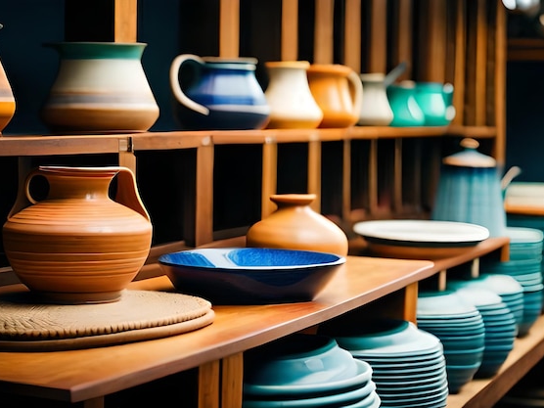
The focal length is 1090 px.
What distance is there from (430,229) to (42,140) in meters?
1.52

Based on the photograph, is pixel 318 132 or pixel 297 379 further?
pixel 318 132

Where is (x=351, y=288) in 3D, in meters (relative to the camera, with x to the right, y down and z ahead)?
(0.15, 0.16, 2.09)

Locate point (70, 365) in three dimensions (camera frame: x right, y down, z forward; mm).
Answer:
(-257, 207, 1394)

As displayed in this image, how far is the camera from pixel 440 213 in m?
3.30

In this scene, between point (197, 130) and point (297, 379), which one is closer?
point (297, 379)

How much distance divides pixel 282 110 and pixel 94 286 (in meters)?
1.08

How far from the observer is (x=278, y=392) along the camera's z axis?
1.77 m

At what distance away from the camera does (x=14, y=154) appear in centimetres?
181

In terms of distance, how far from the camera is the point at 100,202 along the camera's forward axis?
1.74m

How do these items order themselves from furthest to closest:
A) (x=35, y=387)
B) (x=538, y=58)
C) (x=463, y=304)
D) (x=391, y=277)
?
(x=538, y=58), (x=463, y=304), (x=391, y=277), (x=35, y=387)

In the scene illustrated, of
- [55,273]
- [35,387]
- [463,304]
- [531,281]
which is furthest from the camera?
[531,281]

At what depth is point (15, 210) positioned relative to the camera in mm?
1764

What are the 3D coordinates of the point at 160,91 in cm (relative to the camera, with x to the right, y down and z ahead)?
(-28, -29, 276)

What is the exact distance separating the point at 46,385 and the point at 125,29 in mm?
1014

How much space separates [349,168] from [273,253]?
113cm

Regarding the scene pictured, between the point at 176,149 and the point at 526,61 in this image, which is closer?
the point at 176,149

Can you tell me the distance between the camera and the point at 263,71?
112 inches

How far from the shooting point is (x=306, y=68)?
2.77m

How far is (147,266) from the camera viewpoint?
2218 mm

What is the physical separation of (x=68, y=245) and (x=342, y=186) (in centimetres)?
163

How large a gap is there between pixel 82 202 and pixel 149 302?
0.64 ft

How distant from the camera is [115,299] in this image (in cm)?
176
